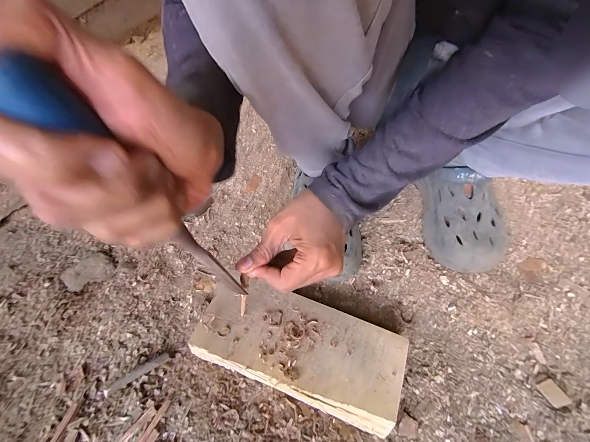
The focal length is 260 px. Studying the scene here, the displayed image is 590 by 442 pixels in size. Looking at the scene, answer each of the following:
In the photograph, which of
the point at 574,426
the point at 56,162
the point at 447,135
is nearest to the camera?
the point at 56,162

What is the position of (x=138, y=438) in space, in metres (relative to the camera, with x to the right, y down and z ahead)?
(-0.179, 0.250, 0.296)

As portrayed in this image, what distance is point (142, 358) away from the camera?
1.126 feet

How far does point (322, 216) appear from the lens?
0.832 feet

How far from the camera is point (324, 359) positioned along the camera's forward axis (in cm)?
30.9

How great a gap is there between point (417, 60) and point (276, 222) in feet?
0.721

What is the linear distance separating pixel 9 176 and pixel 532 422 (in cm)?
50.8

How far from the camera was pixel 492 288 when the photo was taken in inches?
14.94

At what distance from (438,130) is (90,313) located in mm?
510

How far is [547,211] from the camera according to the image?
0.470m

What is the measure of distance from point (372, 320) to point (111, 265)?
421mm

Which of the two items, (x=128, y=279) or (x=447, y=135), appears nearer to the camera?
(x=447, y=135)

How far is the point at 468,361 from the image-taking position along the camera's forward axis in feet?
1.106

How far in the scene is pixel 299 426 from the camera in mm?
295

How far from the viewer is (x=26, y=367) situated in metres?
0.343

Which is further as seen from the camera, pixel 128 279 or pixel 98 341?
pixel 128 279

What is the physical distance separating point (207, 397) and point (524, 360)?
0.413 m

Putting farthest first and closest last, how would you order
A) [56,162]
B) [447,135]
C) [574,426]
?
[574,426] → [447,135] → [56,162]

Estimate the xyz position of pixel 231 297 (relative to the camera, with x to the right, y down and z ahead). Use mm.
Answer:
(-89, 107, 360)

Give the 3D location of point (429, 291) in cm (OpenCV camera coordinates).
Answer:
(20.1, 10.6, 38.4)

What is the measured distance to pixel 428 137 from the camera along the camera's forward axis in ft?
0.785

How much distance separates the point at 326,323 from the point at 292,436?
12.7 cm

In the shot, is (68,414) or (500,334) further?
(500,334)
